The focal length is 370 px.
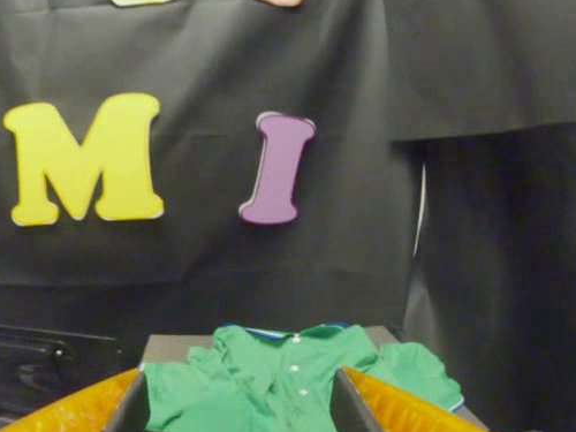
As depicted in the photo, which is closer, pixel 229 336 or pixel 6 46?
pixel 229 336

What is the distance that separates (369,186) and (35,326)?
3.185 ft

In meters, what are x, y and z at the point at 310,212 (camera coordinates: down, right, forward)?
(-0.010, 0.058, 0.953)

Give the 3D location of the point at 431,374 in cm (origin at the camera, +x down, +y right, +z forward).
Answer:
(21.5, 17.9, 38.6)

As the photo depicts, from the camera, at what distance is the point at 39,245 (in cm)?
73.8

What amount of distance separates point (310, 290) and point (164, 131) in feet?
1.96

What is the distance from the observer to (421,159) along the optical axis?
0.94m

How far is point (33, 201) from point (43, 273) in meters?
0.21

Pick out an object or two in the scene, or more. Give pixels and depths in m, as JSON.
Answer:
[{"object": "green shirt", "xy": [252, 416], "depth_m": 0.322}, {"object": "dark raised panel", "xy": [23, 364], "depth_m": 0.471}]

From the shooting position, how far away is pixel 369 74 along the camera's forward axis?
3.023 feet

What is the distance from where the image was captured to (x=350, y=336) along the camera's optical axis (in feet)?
1.51

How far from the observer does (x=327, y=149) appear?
3.102 feet

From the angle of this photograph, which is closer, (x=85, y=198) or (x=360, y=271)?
(x=85, y=198)

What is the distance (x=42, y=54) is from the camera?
66.8 centimetres

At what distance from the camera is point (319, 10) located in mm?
889

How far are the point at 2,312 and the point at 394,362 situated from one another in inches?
36.41

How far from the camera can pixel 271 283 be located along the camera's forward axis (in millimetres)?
941

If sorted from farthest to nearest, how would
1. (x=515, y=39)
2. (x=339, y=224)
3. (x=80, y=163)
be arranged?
(x=339, y=224), (x=80, y=163), (x=515, y=39)
